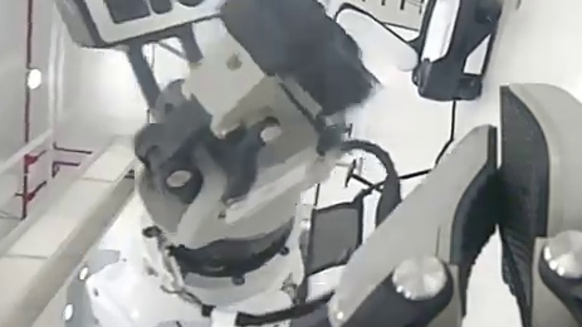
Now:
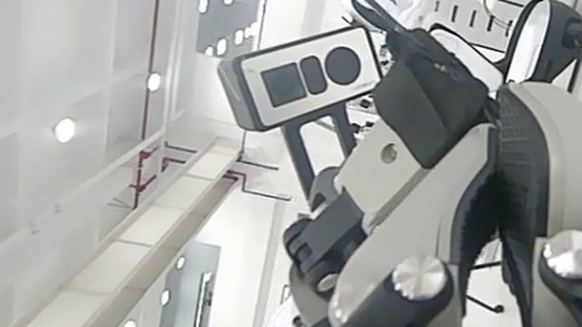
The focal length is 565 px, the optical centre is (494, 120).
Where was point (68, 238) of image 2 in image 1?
out of view
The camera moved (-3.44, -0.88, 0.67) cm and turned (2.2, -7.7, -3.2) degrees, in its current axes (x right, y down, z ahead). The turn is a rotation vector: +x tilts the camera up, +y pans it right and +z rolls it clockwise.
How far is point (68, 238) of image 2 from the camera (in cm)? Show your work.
Same point in image 1: out of view, so can't triangulate
Depth by eye ~ 583.3 cm
